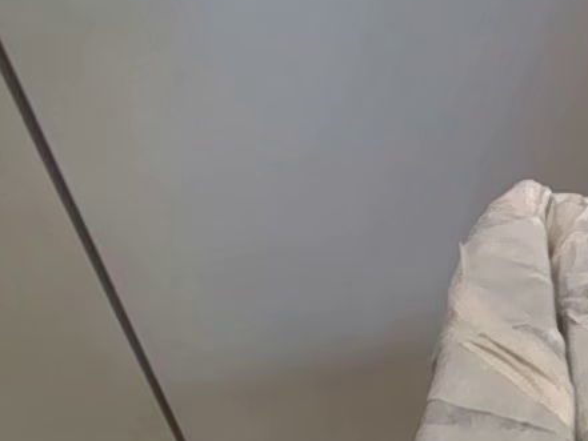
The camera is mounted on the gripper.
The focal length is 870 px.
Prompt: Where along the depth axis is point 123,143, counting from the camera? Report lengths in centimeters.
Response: roughly 37.7 cm

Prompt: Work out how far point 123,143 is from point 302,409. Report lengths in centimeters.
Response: roughly 22.3 cm

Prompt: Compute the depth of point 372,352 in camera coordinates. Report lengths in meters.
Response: roughly 0.505 m

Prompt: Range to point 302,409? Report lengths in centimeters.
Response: roughly 52.9 cm

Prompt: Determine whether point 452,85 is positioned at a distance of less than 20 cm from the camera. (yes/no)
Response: no

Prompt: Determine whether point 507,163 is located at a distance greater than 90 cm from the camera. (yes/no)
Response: no

